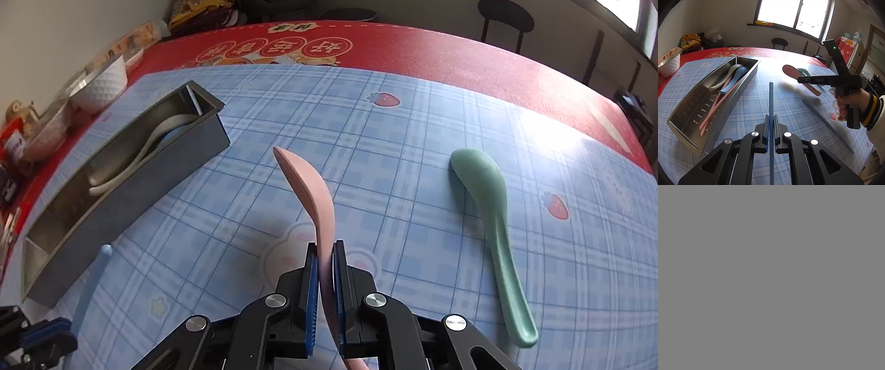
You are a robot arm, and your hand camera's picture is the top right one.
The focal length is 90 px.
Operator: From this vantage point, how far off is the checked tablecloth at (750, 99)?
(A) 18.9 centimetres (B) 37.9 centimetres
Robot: (A)
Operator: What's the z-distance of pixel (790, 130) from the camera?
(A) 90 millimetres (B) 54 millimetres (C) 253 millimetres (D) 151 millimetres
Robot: (D)
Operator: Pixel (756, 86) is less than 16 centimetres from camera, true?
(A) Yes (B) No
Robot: (B)
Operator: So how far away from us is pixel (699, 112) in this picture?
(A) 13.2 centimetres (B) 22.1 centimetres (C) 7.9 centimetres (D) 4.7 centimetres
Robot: (A)
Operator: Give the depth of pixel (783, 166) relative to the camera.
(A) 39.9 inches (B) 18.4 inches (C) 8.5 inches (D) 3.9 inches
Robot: (D)
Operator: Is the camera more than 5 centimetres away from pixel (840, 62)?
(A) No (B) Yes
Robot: (B)
